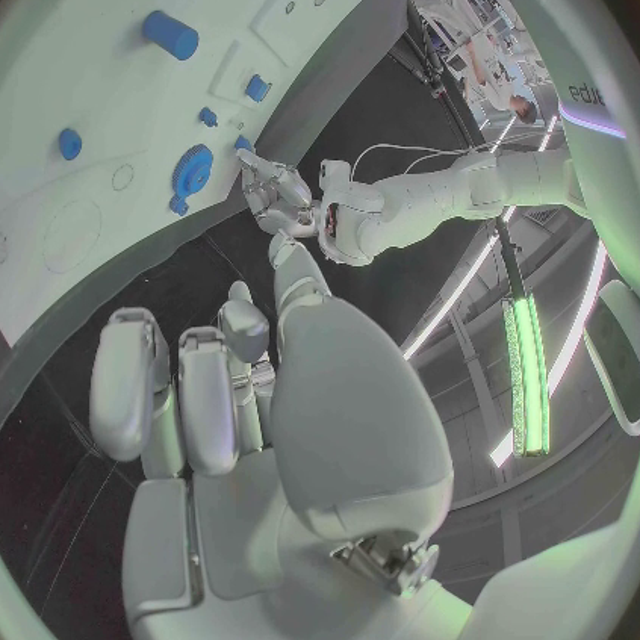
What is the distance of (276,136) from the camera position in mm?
366

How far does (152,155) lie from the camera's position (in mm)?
129

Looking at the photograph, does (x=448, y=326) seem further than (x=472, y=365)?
Yes

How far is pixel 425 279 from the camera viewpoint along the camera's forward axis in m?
1.26

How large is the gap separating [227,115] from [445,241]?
1.38 m

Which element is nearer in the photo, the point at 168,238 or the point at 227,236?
the point at 168,238

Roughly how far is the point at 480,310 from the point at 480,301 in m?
0.12

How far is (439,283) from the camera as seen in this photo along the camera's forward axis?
4.228ft

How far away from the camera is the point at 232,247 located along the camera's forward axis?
30.69 inches

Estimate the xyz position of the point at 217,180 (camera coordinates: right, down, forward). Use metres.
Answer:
(-0.171, -0.193, 0.289)

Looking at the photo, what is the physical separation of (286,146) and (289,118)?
11.9 cm

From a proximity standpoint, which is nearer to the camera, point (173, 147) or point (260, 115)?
point (173, 147)

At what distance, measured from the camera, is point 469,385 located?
242.2cm

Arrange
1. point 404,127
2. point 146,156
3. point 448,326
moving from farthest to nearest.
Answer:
point 448,326 > point 404,127 > point 146,156

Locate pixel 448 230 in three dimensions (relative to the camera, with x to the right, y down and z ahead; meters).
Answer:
(0.843, -0.461, 1.149)

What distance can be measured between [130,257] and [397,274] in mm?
1276

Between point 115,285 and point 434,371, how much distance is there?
132.04 inches

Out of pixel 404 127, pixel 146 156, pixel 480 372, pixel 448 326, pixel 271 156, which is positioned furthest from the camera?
pixel 448 326

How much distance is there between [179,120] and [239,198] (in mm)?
337

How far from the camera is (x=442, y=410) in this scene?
8.511 ft

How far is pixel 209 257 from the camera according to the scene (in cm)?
73.9

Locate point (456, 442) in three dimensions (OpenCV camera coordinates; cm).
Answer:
(189.4, 131.2, 227.7)

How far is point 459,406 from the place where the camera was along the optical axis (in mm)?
2469
